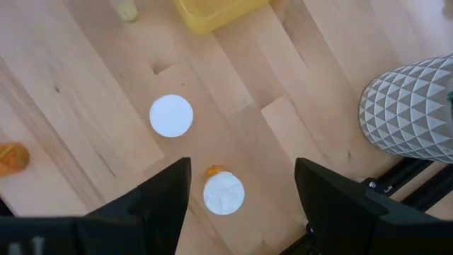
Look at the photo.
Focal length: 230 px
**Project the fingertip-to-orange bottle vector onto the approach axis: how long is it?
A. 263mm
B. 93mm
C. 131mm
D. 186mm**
C.

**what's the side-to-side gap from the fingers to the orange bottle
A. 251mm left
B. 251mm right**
A.

